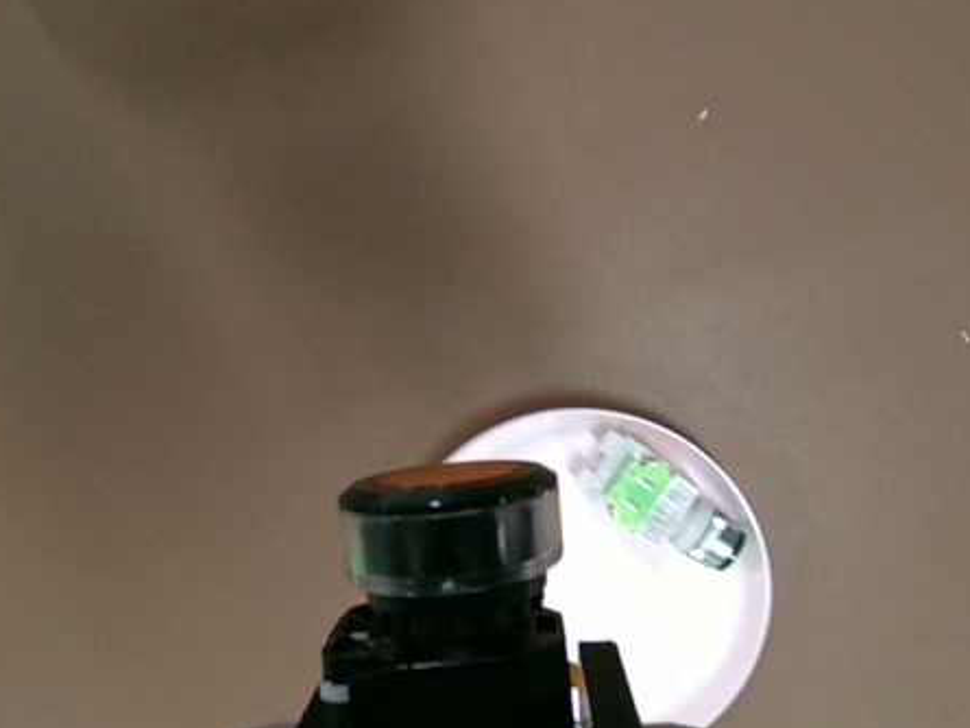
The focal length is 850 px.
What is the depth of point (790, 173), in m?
0.405
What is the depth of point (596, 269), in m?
0.414
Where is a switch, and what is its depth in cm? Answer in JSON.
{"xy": [447, 589], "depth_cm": 12.8}
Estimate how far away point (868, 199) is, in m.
0.405
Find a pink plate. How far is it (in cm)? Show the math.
Pixel: (694, 624)
Edge pixels: (553, 409), (736, 696)
Size in the image = sqrt((736 - 553)^2 + (696 - 409)^2) = 340 px
Real size ≈ 17.1 cm
Depth = focal length * real size / size in the image = 850 * 17.1 / 340 = 42.8 cm
